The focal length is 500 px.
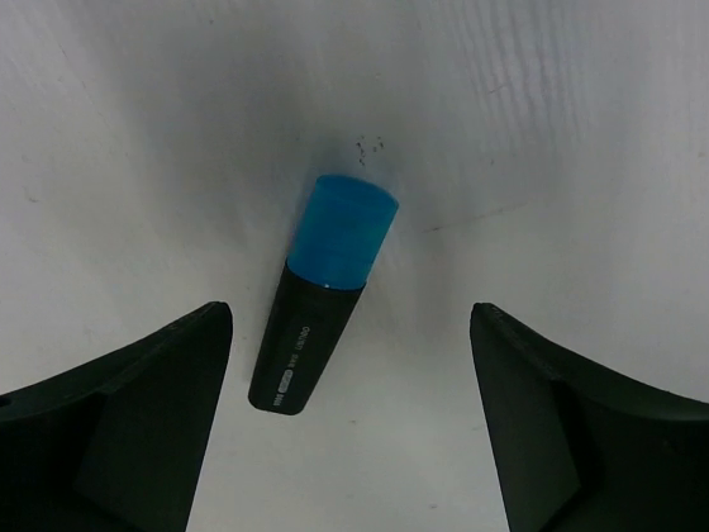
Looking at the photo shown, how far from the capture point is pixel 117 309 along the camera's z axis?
18.4 cm

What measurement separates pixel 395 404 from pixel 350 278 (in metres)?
0.09

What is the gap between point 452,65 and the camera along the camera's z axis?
5.37 inches

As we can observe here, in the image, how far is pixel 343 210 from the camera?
14.5cm

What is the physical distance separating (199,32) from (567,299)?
15.5 cm

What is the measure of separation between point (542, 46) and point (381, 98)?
4.7cm

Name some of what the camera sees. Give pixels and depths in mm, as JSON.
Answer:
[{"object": "highlighter", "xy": [322, 293], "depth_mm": 160}]

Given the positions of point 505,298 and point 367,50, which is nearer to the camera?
point 367,50

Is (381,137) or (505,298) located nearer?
(381,137)

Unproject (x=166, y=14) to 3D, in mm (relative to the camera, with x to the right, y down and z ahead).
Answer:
(-49, -65, 128)

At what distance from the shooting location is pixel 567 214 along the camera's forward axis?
6.52 inches

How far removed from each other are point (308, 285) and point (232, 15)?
80mm

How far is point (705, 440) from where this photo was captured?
0.149ft

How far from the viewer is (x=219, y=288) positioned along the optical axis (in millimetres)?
179

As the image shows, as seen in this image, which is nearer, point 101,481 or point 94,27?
point 101,481

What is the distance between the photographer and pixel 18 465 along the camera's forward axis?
6.3cm

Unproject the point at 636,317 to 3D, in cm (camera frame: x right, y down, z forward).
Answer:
(11.3, 2.1, 19.4)

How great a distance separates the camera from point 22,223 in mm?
162
